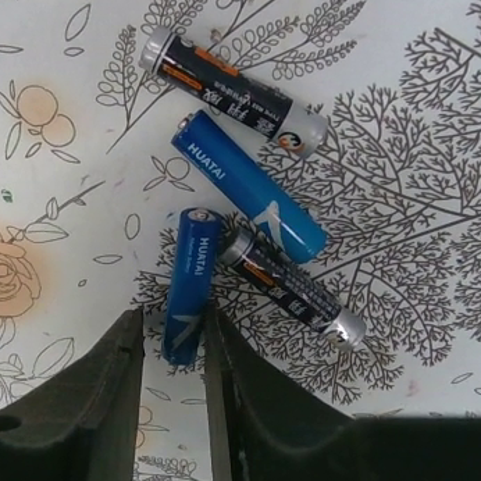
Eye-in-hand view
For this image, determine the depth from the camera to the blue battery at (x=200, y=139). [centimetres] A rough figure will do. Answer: 12 cm
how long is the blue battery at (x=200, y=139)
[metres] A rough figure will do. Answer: 0.04 m
